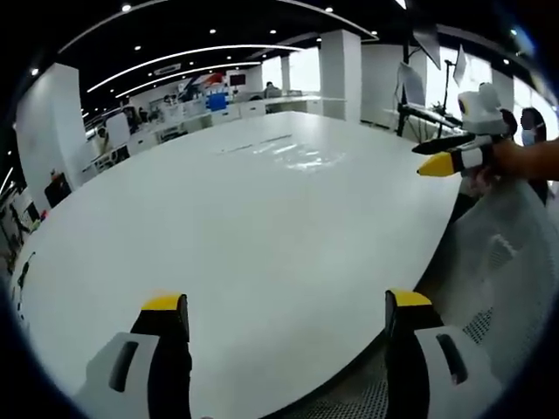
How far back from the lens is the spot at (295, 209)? 11.8 in.
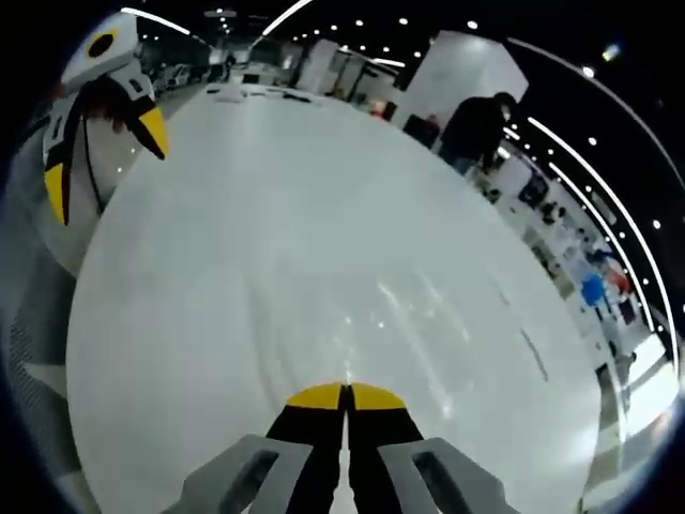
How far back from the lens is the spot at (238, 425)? 4.7 in.
